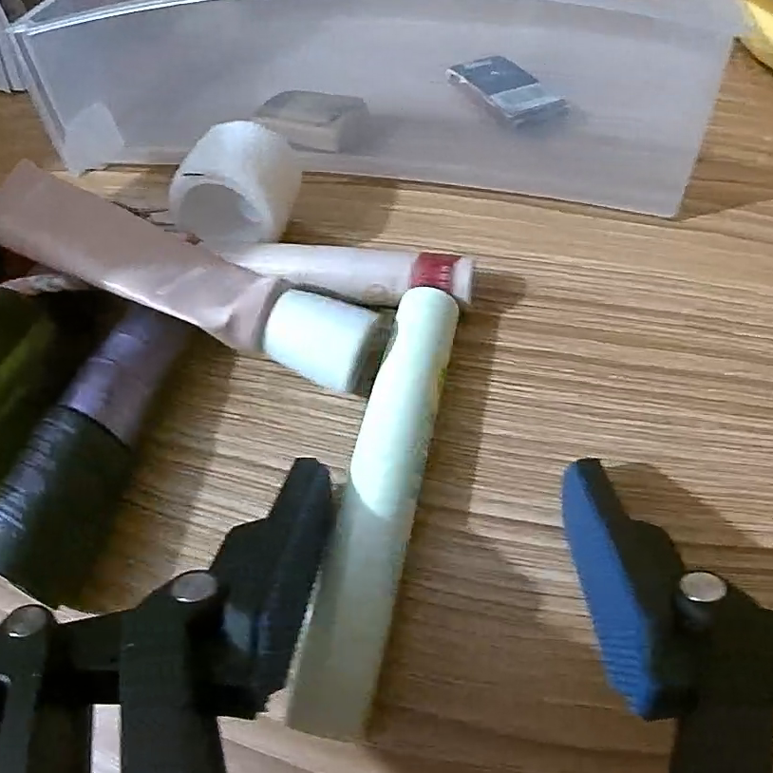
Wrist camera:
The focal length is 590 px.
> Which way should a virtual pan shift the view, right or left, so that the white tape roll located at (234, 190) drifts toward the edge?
right
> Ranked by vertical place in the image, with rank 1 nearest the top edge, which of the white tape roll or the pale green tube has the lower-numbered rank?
the white tape roll
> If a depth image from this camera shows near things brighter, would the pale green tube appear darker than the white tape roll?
no
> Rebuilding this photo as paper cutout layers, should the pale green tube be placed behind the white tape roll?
no
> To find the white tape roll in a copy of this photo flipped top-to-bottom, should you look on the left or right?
left
